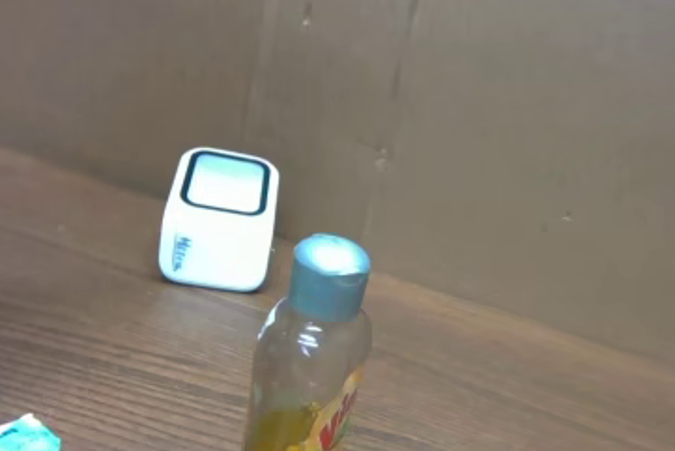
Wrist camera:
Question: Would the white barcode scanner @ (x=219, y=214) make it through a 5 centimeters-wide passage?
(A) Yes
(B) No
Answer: (B) No

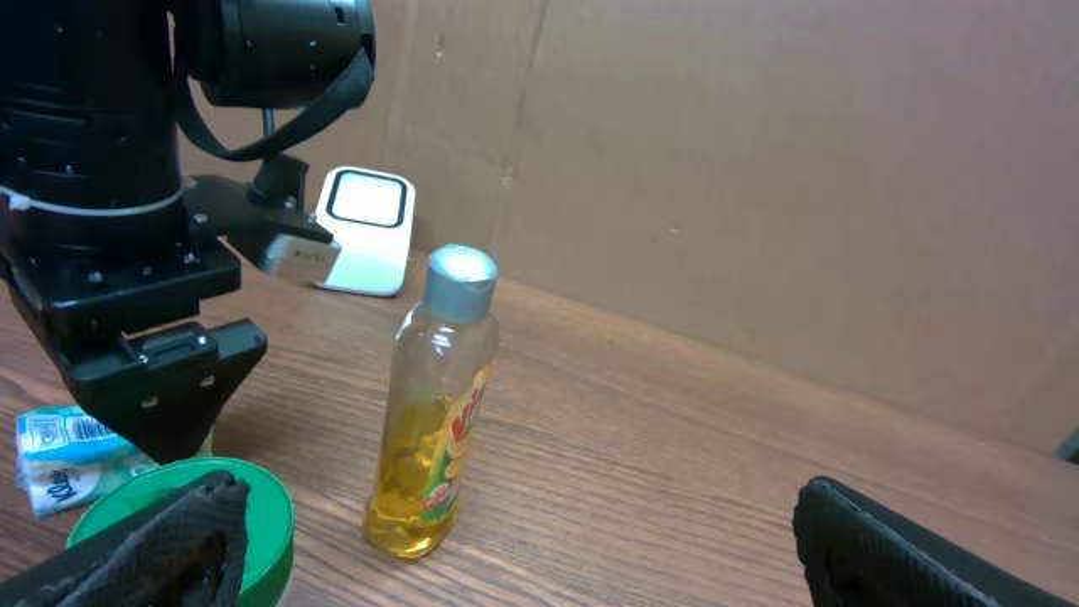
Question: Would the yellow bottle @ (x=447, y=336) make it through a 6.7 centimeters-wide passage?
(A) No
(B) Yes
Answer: (B) Yes

